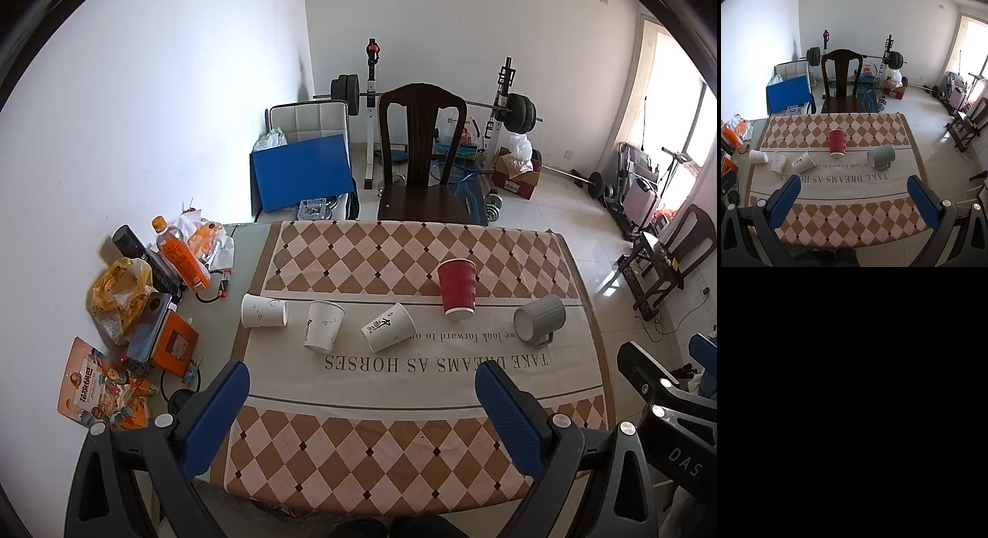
Which one is less deep in the scene, the point at column 914, row 92 or the red ribbed paper cup at column 838, row 143?
red ribbed paper cup at column 838, row 143
Compare the depth of the point at column 748, row 173 and the point at column 867, row 48; which is closer to the camera?
point at column 748, row 173
Depth estimate for the grey mug at column 881, row 156, please. In m, please. Number only.
0.51
Depth estimate for the point at column 845, row 86, please. In m, please. Number only.
1.34
